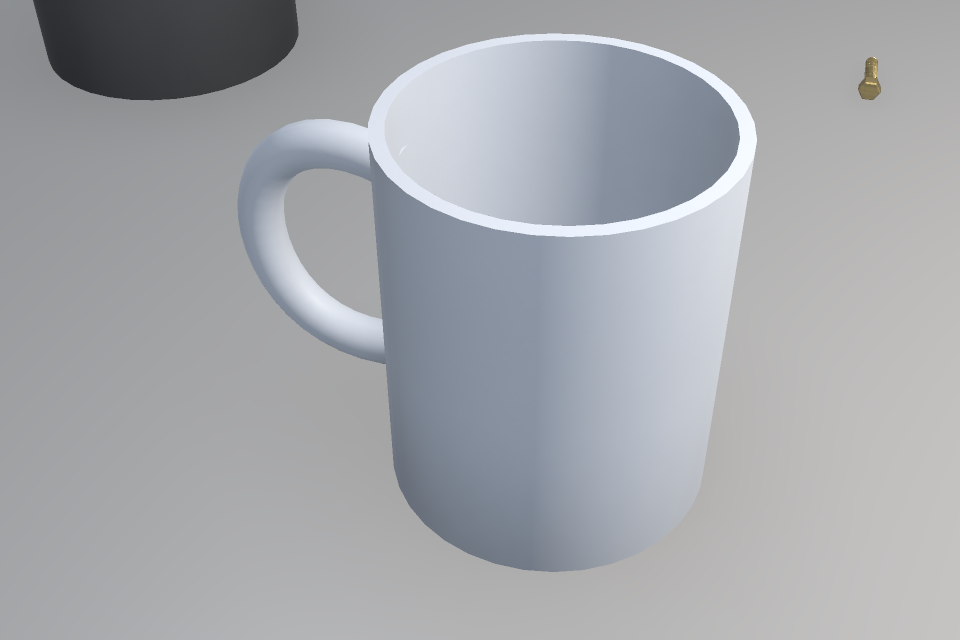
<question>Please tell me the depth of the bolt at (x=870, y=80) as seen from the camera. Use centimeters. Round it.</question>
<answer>39</answer>
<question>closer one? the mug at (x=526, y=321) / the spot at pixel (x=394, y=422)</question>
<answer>mug at (x=526, y=321)</answer>
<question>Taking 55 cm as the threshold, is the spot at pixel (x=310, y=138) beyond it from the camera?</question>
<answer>Nope.</answer>
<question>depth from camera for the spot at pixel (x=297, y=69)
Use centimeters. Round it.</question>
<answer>41</answer>
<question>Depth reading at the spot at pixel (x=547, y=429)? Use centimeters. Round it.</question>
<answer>22</answer>
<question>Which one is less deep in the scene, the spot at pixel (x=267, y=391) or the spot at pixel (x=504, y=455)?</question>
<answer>spot at pixel (x=504, y=455)</answer>
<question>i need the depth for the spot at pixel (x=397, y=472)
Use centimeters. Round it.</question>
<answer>27</answer>
